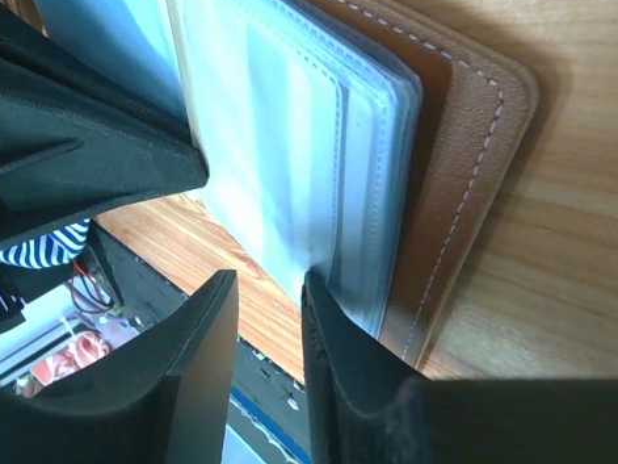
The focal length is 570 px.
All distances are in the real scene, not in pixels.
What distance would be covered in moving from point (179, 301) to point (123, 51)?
196 mm

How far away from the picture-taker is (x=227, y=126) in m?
0.14

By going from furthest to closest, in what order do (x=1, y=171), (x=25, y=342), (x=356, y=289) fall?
(x=25, y=342) → (x=1, y=171) → (x=356, y=289)

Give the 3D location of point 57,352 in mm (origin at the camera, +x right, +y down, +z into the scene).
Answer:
(-408, 195, 903)

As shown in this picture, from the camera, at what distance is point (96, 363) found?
85 millimetres

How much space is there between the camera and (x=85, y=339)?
2.894ft

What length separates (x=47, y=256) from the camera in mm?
458

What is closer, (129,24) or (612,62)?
(612,62)

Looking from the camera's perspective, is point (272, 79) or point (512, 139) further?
point (272, 79)

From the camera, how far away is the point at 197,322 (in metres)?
0.10

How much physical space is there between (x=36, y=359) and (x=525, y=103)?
951 mm

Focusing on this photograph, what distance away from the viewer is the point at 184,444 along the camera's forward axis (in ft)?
0.27

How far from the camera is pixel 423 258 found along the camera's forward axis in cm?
11.3

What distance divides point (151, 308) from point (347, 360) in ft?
1.11

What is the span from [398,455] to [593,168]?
0.06 meters

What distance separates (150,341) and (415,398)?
6.8 cm

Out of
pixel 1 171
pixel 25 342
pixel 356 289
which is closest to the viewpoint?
pixel 356 289

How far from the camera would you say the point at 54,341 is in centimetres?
87.5

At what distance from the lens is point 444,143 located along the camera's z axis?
0.09 m

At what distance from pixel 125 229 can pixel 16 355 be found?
61.8 cm

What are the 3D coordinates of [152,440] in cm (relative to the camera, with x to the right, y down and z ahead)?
(-1.7, 2.3, 6.3)

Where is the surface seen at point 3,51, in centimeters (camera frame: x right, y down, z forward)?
(-8.4, -4.9, 14.8)

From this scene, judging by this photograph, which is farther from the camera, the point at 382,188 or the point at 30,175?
the point at 30,175
